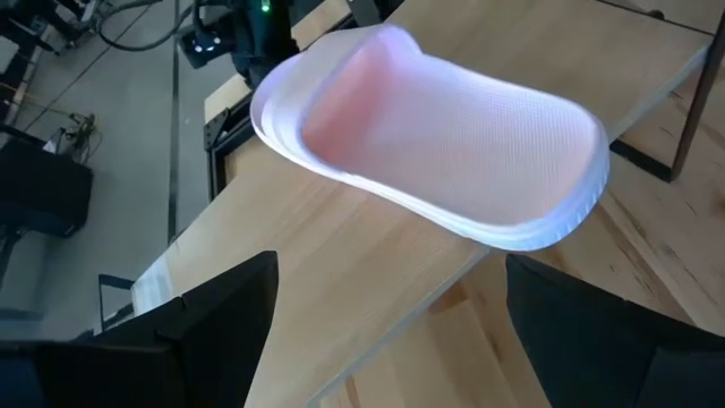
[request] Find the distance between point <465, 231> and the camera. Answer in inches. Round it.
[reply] 7 in
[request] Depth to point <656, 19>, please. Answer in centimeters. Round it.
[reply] 18 cm
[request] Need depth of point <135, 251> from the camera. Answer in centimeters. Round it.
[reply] 233 cm
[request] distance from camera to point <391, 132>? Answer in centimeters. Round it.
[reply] 23 cm
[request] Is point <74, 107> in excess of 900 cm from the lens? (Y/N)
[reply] N
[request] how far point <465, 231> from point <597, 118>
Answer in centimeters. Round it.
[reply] 8 cm
